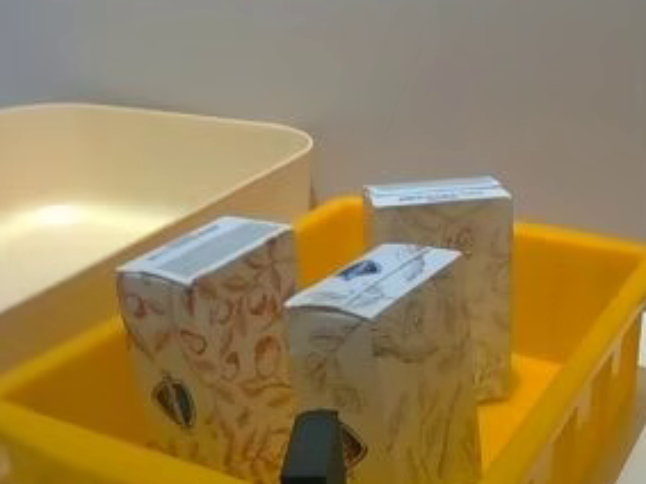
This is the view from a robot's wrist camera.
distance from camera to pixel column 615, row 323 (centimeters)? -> 33.8 cm
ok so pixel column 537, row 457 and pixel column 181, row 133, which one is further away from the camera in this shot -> pixel column 181, row 133
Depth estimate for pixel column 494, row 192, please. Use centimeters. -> 38.2 cm
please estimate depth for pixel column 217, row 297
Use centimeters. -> 32.2 cm
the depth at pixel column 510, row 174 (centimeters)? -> 52.6 cm
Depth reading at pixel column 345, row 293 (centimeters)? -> 29.2 cm
